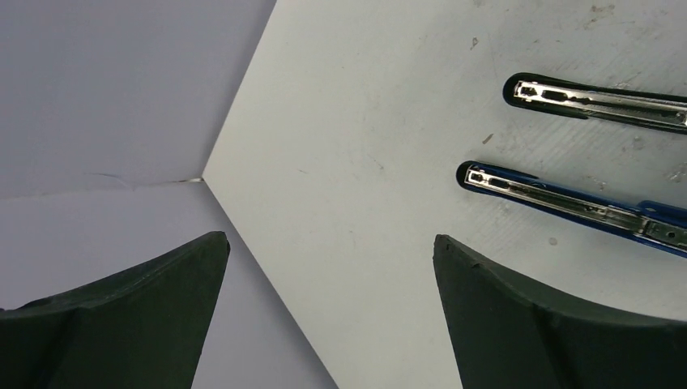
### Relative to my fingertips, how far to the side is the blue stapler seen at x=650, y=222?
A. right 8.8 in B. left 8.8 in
A

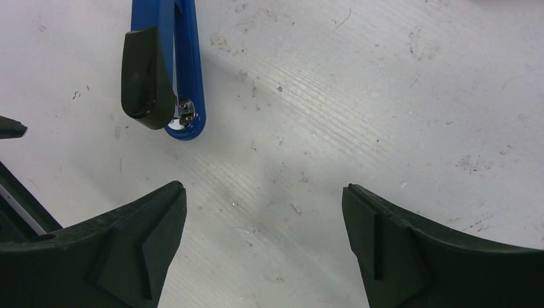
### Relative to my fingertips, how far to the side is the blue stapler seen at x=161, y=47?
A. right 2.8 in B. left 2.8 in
B

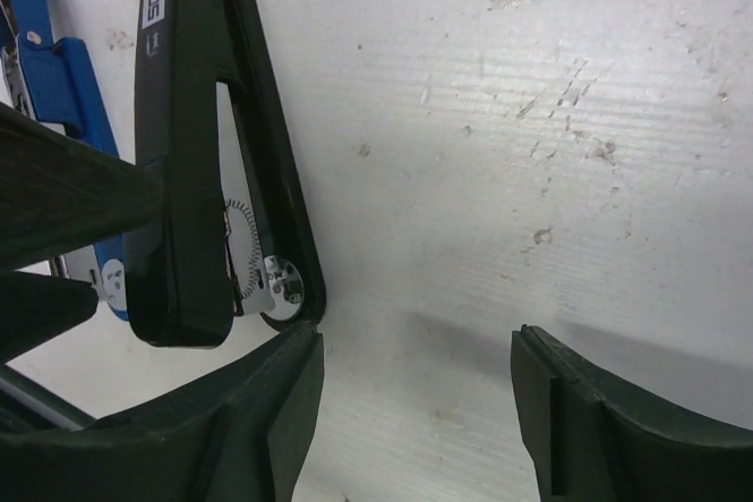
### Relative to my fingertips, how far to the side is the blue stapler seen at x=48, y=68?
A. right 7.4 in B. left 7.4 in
B

